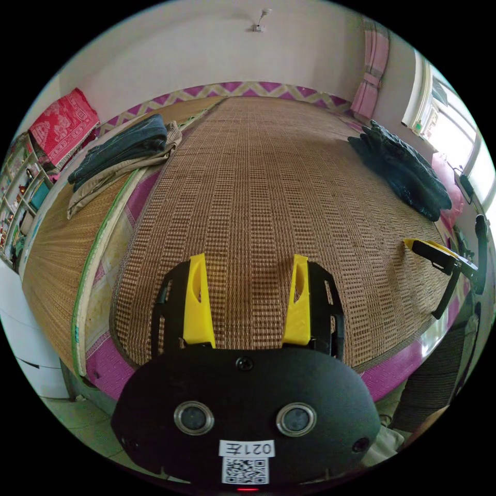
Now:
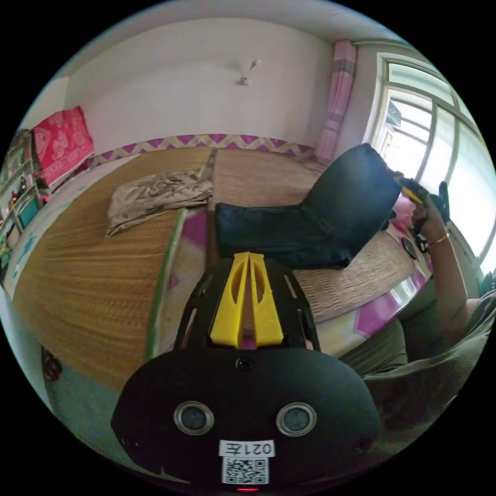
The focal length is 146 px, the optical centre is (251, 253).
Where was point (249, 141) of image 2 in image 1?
[270, 88]
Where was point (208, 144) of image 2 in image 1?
[220, 93]
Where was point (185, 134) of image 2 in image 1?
[193, 86]
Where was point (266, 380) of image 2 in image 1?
on the gripper
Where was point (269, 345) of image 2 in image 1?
on the gripper
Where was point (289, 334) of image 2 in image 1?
on the gripper
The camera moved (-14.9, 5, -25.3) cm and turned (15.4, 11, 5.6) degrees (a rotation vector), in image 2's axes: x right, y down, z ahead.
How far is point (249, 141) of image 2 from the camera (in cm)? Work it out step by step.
Same point in image 1: (270, 88)
Lens distortion: too large to triangulate
Depth: about 162.6 cm
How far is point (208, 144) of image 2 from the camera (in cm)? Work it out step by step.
Same point in image 1: (220, 93)
Lens distortion: too large to triangulate
Depth: about 155.6 cm
